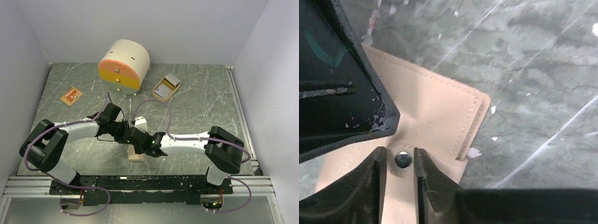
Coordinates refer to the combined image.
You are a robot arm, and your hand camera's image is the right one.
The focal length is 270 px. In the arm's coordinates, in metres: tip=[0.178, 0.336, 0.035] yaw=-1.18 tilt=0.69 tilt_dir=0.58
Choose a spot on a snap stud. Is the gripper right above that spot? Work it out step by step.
Snap stud: pixel (402, 158)
Where the gripper would land: (403, 150)
Error right in the picture: about -0.001 m
Error up in the picture: about -0.004 m
Picture right, in the arm's axes = (cos(yaw), sin(yaw)) = (cos(-1.18), sin(-1.18)) = (0.381, -0.925)
Picture up, in the arm's axes = (-sin(yaw), cos(yaw)) = (0.925, 0.381)
Move = error right * picture right + error up * picture up = -0.001 * (0.381, -0.925) + (-0.004) * (0.925, 0.381) = (-0.004, -0.001) m
Goal = tip + move = (0.178, 0.336) + (-0.004, -0.001) = (0.174, 0.335) m
Length of the move = sqrt((-0.004)^2 + (-0.001)^2) = 0.004 m
Lined up (within 0.02 m)? 0.004 < 0.02, so yes
